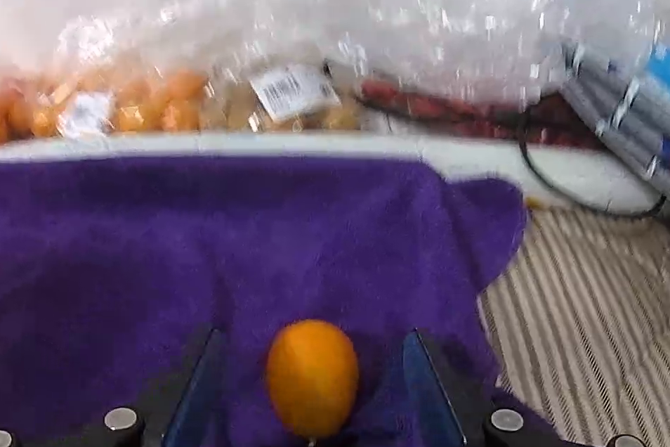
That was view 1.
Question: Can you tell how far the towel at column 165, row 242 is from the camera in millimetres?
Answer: 213 mm

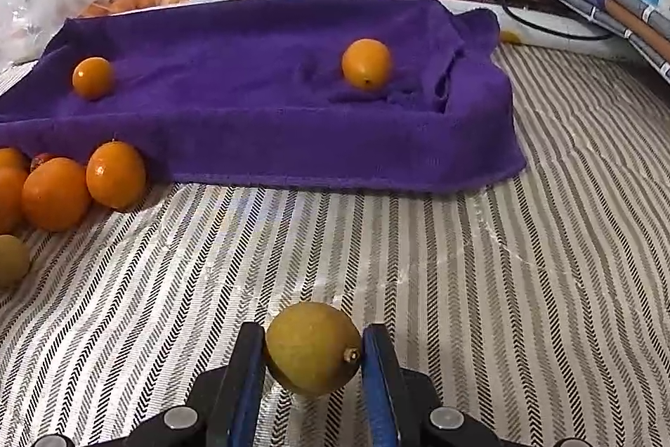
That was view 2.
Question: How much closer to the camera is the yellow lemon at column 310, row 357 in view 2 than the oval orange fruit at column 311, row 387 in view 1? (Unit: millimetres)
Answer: 30 mm

